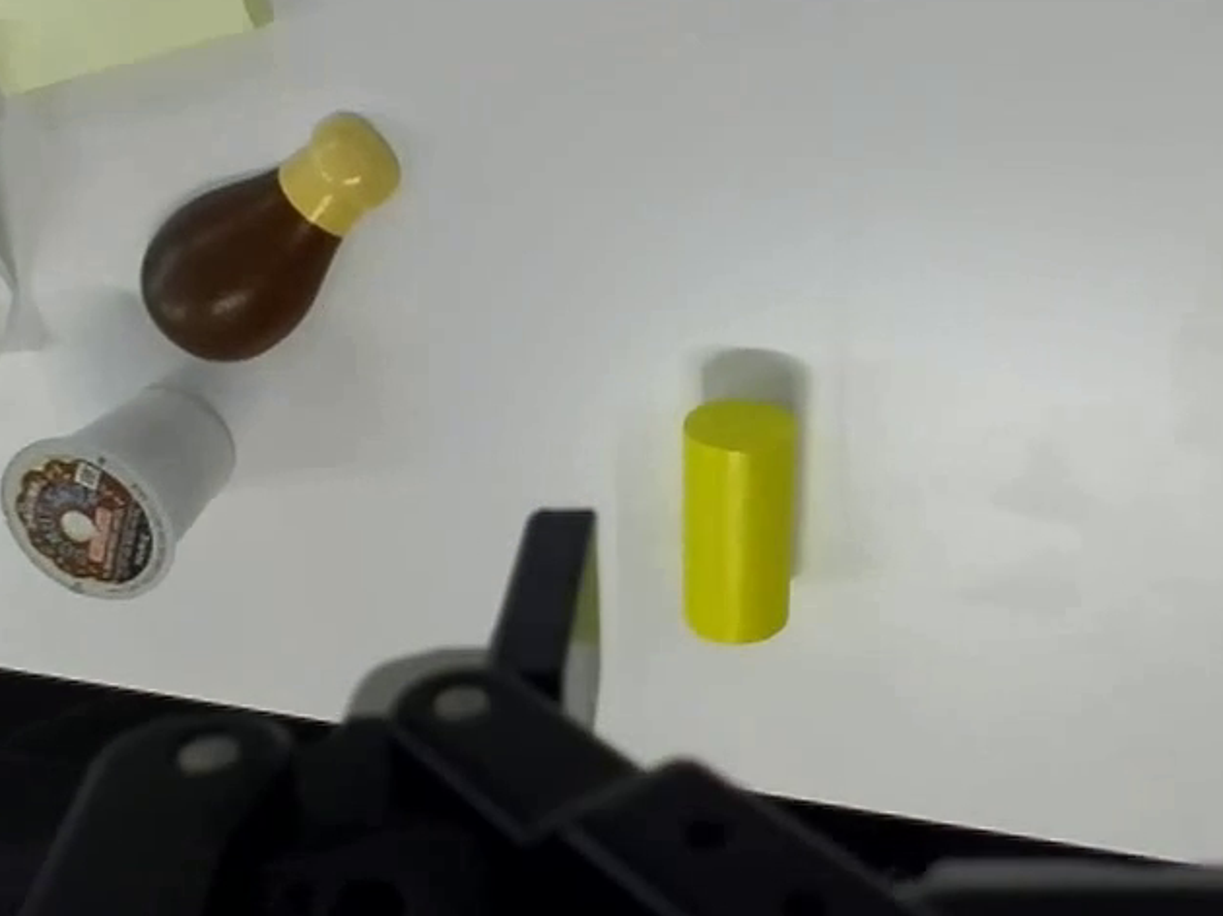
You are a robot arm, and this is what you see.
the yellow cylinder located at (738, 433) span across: 1.1 in.
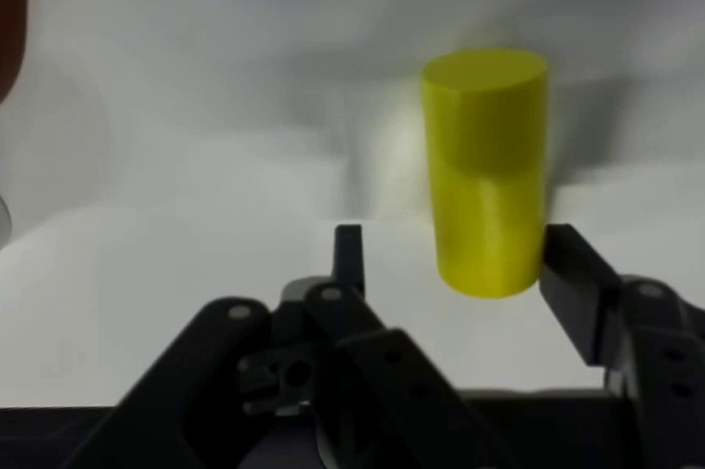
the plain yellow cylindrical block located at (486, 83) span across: 1.1 in.
